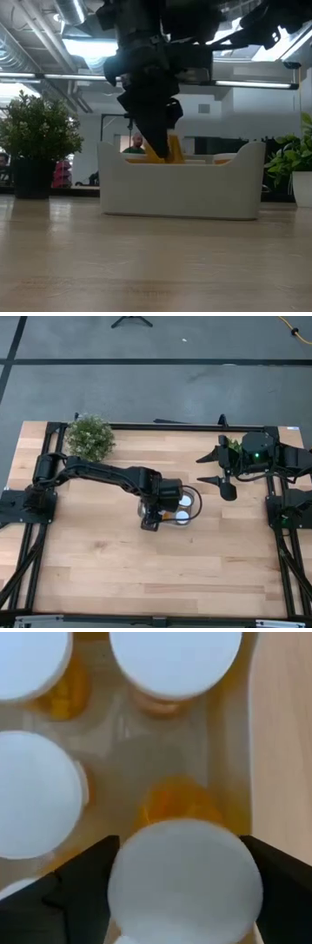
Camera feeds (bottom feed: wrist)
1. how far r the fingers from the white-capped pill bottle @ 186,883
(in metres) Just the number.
0.033
